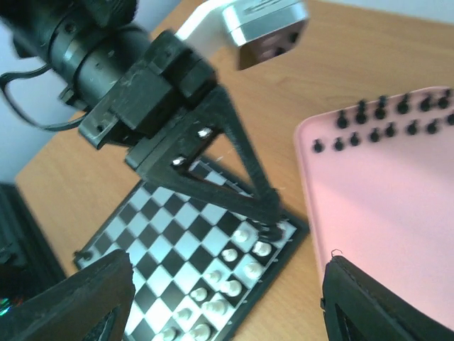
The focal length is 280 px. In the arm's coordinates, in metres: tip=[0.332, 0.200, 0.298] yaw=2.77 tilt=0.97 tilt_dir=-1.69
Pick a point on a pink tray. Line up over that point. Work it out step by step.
Pink tray: pixel (380, 197)
Going straight down, the gripper lands at: (313, 301)
Gap right in the image ≈ 0.098 m
Gap up in the image ≈ 0.120 m
Image right, in the arm's axes = (cos(yaw), sin(yaw)) = (cos(2.77), sin(2.77)) = (-0.932, 0.363)
Image up, in the arm's axes = (-sin(yaw), cos(yaw)) = (-0.363, -0.932)
Move = gap right * image right + gap up * image up = 0.098 * (-0.932, 0.363) + 0.120 * (-0.363, -0.932) = (-0.135, -0.076) m
Target = tip + move = (0.332, 0.200) + (-0.135, -0.076) = (0.197, 0.124) m
Length of the move = sqrt((-0.135)^2 + (-0.076)^2) = 0.155 m
Lined up before the move (within 0.02 m)? 0.155 >= 0.02, so no
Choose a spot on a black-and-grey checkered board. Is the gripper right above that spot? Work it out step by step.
Black-and-grey checkered board: pixel (174, 234)
Going straight down, the gripper lands at: (313, 301)
Gap right in the image ≈ -0.193 m
Gap up in the image ≈ 0.092 m
Image right, in the arm's axes = (cos(yaw), sin(yaw)) = (cos(2.77), sin(2.77)) = (-0.932, 0.363)
Image up, in the arm's axes = (-sin(yaw), cos(yaw)) = (-0.363, -0.932)
Move = gap right * image right + gap up * image up = -0.193 * (-0.932, 0.363) + 0.092 * (-0.363, -0.932) = (0.146, -0.156) m
Target = tip + move = (0.332, 0.200) + (0.146, -0.156) = (0.478, 0.044) m
Length of the move = sqrt(0.146^2 + (-0.156)^2) = 0.214 m
Lined up (within 0.02 m)? 0.214 >= 0.02, so no
